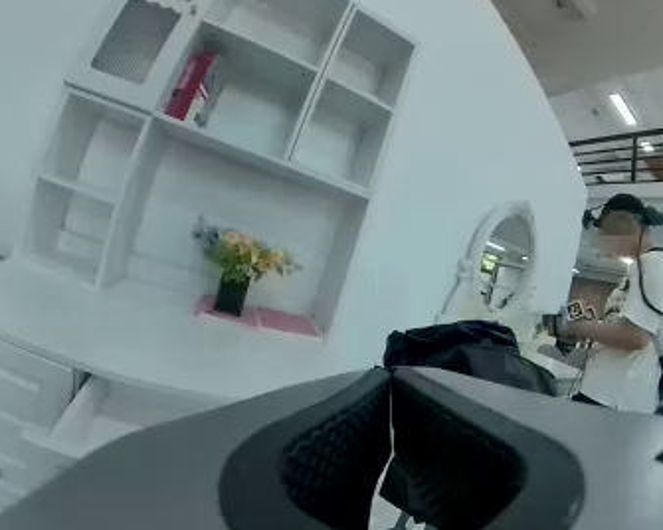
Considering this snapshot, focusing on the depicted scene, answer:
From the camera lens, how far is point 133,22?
63.5 centimetres

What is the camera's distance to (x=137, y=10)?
62.8 cm

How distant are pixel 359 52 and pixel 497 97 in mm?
904

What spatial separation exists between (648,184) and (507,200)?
3460 mm

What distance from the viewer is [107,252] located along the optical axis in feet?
2.458

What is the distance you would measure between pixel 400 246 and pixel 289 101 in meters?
0.763

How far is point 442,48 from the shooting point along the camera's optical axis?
1.199 meters

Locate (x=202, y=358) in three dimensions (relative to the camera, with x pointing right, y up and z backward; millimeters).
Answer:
(-285, -209, -648)

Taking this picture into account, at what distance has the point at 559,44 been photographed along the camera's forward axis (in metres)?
3.384

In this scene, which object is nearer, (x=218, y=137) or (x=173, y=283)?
(x=218, y=137)

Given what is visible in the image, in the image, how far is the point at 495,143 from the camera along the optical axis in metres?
1.413

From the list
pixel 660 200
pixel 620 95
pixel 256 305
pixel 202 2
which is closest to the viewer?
pixel 202 2

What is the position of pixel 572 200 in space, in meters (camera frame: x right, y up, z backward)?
(1.828, 0.456, -1.790)

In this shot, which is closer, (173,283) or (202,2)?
(202,2)

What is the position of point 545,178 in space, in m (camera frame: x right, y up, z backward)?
(1.421, 0.556, -1.626)

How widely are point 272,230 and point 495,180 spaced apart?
122.9 cm

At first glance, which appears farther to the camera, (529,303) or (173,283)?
(529,303)

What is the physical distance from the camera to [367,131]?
110.7cm

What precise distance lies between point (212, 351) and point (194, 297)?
40.3cm

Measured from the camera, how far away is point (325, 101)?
1012mm

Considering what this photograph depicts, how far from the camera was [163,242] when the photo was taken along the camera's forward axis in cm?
99.4

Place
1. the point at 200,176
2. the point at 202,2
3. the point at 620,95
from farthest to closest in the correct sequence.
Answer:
1. the point at 620,95
2. the point at 200,176
3. the point at 202,2

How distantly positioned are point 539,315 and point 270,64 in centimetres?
202.9
